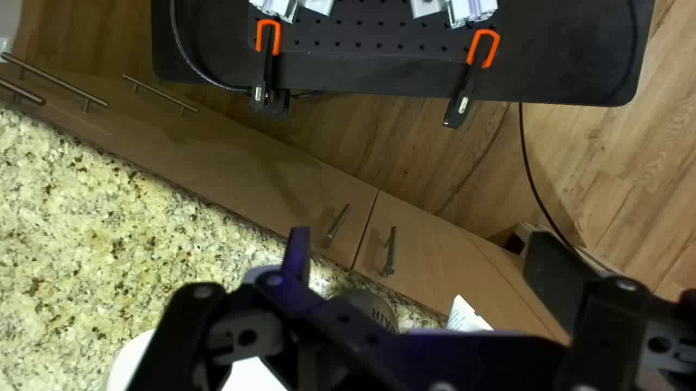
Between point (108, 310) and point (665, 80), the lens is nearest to point (108, 310).
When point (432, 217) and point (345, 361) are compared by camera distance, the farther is point (432, 217).
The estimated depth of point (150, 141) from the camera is 596 millimeters.
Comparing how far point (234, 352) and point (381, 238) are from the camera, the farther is point (381, 238).
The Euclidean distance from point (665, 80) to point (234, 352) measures 1395 millimeters.
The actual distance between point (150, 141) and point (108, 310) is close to 248 millimeters.
